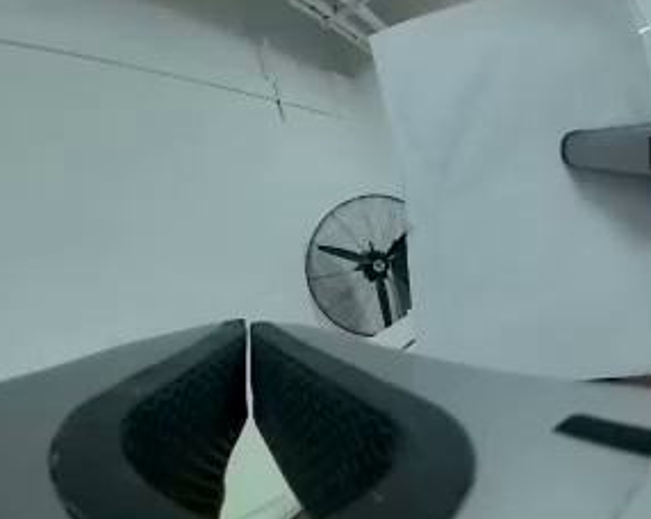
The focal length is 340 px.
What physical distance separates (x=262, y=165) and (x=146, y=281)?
36.59 inches

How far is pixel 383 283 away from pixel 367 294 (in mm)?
132

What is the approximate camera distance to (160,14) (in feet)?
4.293

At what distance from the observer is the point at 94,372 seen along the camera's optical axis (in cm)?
7.5

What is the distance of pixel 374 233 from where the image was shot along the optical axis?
6.723ft

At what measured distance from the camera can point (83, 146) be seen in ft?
3.228

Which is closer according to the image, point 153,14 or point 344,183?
point 153,14

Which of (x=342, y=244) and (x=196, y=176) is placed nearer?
(x=196, y=176)

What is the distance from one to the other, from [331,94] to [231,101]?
1.269m

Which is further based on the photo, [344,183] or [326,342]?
[344,183]

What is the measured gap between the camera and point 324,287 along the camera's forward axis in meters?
2.029

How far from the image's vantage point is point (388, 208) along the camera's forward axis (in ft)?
6.612

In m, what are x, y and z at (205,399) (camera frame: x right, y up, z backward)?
(-0.031, -0.040, -0.094)

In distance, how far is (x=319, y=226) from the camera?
1976 mm

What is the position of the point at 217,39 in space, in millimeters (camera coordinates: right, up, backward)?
(-598, 1260, -1638)

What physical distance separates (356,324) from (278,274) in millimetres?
598

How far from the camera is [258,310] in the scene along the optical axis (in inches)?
63.67
